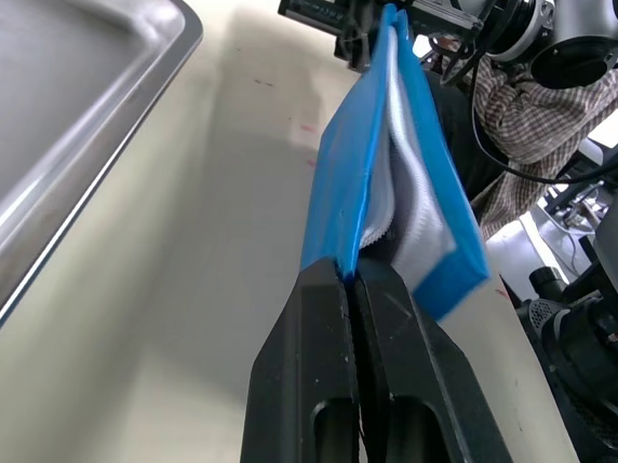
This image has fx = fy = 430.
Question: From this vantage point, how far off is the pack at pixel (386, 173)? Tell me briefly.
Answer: Measured from the camera, the pack at pixel (386, 173) is 11.7 cm away.

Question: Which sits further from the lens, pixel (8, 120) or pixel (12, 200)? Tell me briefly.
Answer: Of pixel (12, 200) and pixel (8, 120), the more remote from the camera is pixel (8, 120).

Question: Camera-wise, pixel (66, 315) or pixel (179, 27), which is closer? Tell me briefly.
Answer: Checking pixel (66, 315) against pixel (179, 27), the one with less depth is pixel (66, 315).

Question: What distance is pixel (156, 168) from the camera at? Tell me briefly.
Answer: The depth of pixel (156, 168) is 19.0 cm.

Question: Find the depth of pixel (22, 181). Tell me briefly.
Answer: Along the camera's viewing axis, pixel (22, 181) is 15.6 cm out.

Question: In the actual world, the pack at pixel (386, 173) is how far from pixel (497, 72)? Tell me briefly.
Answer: From the pack at pixel (386, 173) to pixel (497, 72) it is 83.4 cm.

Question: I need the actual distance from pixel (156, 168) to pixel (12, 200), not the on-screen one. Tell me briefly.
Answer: As the crow flies, pixel (156, 168) to pixel (12, 200) is 5.8 cm.

